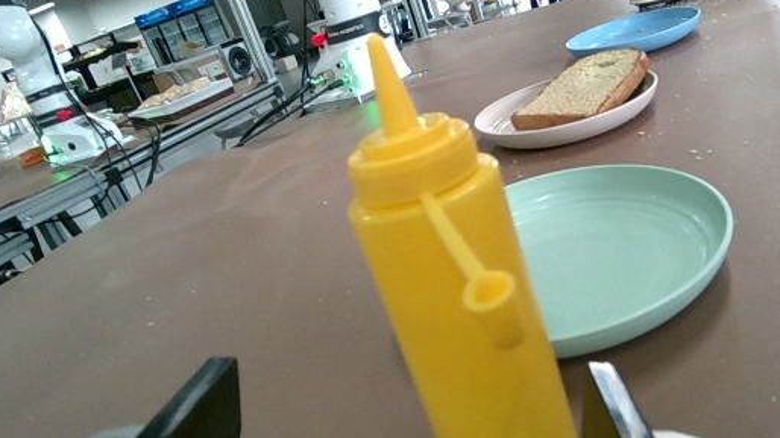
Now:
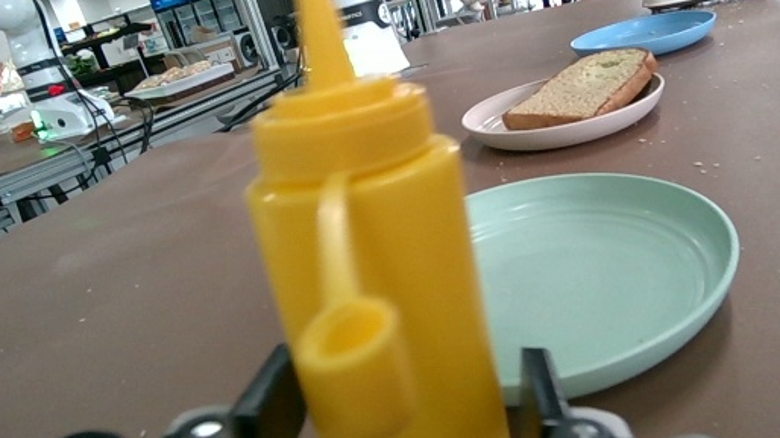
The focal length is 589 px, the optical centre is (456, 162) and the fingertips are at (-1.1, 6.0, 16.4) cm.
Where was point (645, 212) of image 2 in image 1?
[651, 197]
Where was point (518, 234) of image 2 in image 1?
[542, 221]
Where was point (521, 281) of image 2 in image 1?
[549, 261]
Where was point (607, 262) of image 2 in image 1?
[621, 240]
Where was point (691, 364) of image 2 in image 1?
[698, 315]
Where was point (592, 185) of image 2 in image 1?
[602, 176]
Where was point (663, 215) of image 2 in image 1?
[667, 198]
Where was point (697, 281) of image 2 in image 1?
[699, 250]
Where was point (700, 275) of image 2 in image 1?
[701, 245]
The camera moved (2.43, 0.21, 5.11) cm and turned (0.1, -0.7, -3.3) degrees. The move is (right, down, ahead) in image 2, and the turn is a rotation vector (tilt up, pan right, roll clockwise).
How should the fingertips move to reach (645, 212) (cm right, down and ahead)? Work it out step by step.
Match in image 1: (651, 197)
Lens distortion: small
Corrected for the turn = (651, 197) rotated by (-0.1, 0.7, 3.3) degrees = (657, 210)
Parallax in x = 657 - 645 = 12 px
Pixels from centre = 657 - 456 = 201 px
Depth = (focal length * move right - pixels from centre * move ahead) / parallax = (589 * 2.43 - 201 * 5.11) / 12 = (1431.27 - 1027.11) / 12 = 404.16 / 12 = 33.7 cm
Right of the camera = (x - centre x) * depth / focal length = (645 - 456) * 33.7 / 589 = 10.8 cm
Down from the camera = (y - centre y) * depth / focal length = (212 - 162) * 33.7 / 589 = 2.9 cm
Offset = (right, down, depth) - fingertips = (10.8, 2.9, 33.7) - (-1.1, 6.0, 16.4) = (11.9, -3.1, 17.3) cm
Between the fingers? no
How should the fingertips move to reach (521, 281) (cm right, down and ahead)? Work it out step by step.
Match in image 1: (549, 261)
Lens distortion: small
Corrected for the turn = (549, 261) rotated by (-0.1, 0.7, 3.3) degrees = (551, 268)
Parallax in x = 551 - 521 = 30 px
Pixels from centre = 551 - 456 = 95 px
Depth = (focal length * move right - pixels from centre * move ahead) / parallax = (589 * 2.43 - 95 * 5.11) / 30 = (1431.27 - 485.45) / 30 = 945.82 / 30 = 31.5 cm
Right of the camera = (x - centre x) * depth / focal length = (521 - 456) * 31.5 / 589 = 3.5 cm
Down from the camera = (y - centre y) * depth / focal length = (281 - 162) * 31.5 / 589 = 6.4 cm
Offset = (right, down, depth) - fingertips = (3.5, 6.4, 31.5) - (-1.1, 6.0, 16.4) = (4.6, 0.4, 15.1) cm
Between the fingers? no
